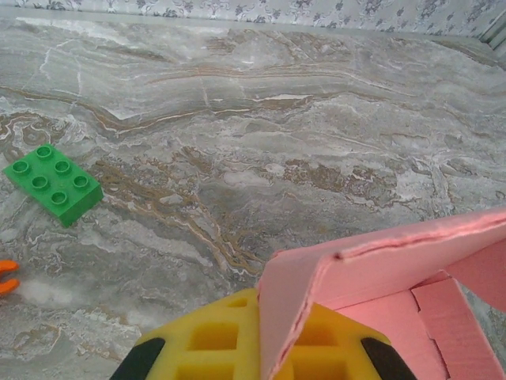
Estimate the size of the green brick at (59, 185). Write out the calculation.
Actual size ≈ 5.1 cm
Edges: (24, 156), (88, 209)
Size in pixels = √((88 - 24)² + (209 - 156)²) = 83 px
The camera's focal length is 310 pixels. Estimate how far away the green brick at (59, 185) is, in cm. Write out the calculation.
Distance = focal length × actual size / size in pixels = 310 × 5.1 / 83 = 19.0 cm
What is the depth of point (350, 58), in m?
0.394
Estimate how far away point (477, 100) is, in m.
0.433
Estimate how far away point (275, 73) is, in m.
0.339
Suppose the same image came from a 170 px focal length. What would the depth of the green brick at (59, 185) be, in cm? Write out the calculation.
Distance = focal length × actual size / size in pixels = 170 × 5.1 / 83 = 10.4 cm
